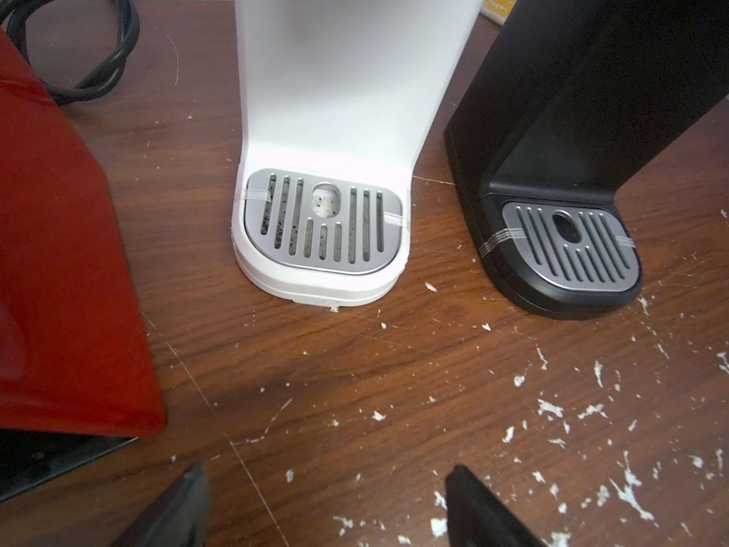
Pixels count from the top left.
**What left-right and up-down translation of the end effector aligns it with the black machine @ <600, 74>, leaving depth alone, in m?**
0.154 m to the right / 0.109 m up

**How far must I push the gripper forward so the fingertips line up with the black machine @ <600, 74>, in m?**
0.140 m

